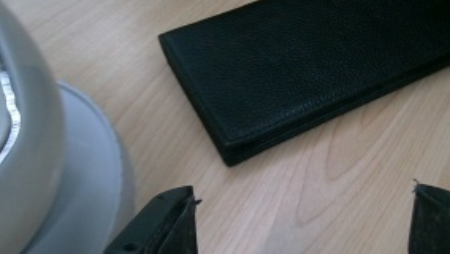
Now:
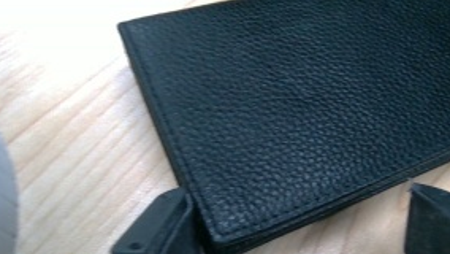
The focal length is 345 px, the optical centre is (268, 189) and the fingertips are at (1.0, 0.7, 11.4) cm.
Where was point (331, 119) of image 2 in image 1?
[292, 76]
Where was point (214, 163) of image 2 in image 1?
[223, 107]
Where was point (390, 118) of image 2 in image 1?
[329, 72]
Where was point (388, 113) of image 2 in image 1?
[328, 69]
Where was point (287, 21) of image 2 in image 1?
[263, 20]
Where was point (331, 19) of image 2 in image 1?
[292, 16]
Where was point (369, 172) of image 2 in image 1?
[316, 103]
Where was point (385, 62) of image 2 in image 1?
[327, 38]
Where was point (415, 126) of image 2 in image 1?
[346, 75]
